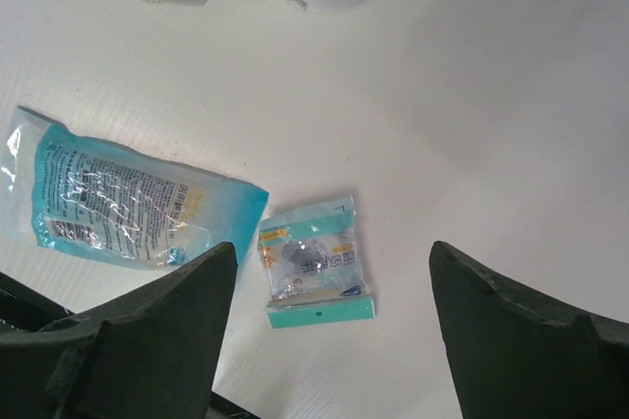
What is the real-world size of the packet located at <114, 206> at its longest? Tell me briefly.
Somewhere around 0.174 meters.
